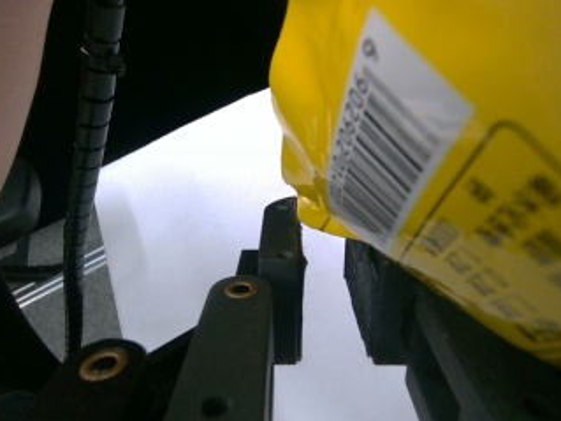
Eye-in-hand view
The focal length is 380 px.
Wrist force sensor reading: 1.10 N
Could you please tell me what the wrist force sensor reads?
1.10 N
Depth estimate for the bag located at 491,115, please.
41 mm
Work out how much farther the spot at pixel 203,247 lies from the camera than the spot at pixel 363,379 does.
89 mm
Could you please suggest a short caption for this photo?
Robot gripper beside a yellow package
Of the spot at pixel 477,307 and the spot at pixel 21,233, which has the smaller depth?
the spot at pixel 477,307
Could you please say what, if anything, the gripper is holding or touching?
The gripper's jaws are open with nothing clearly held between them, though a yellow package is right by them and may be touching one.
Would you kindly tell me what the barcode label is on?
The barcode label is on the shiny yellow package.
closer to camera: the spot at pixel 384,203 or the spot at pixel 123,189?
the spot at pixel 384,203
